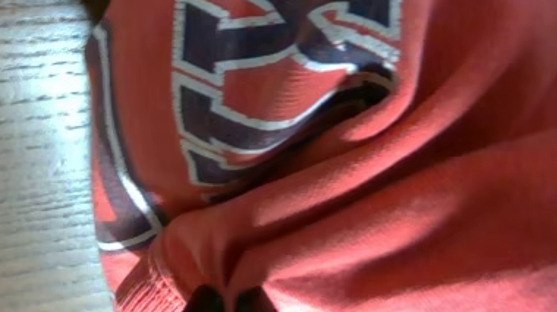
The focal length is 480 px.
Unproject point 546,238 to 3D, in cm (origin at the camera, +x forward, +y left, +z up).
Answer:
(8.6, -4.5, -1.4)

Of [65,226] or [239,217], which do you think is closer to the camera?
[239,217]

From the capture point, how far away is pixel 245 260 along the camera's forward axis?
90 mm

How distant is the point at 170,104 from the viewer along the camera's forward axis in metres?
0.08

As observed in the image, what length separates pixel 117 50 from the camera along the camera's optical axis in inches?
3.16

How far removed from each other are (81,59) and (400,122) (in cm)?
7.3

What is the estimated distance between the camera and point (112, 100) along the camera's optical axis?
84 millimetres

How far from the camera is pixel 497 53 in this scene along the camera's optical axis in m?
0.08

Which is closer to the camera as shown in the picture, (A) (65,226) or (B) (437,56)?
(B) (437,56)

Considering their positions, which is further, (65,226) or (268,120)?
(65,226)

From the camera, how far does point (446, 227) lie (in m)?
0.09

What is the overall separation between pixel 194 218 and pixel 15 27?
57mm

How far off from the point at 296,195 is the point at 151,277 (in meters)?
0.04

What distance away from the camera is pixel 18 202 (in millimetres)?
125

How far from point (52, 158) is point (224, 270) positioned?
0.202 ft

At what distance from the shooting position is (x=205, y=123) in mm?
80

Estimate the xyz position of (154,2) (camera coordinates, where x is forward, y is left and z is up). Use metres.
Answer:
(0.077, 0.021, 0.026)

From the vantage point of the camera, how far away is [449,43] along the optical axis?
0.256ft

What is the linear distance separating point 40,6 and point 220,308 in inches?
2.87

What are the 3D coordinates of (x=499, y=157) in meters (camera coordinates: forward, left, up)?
(0.087, -0.038, 0.000)

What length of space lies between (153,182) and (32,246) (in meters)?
0.07
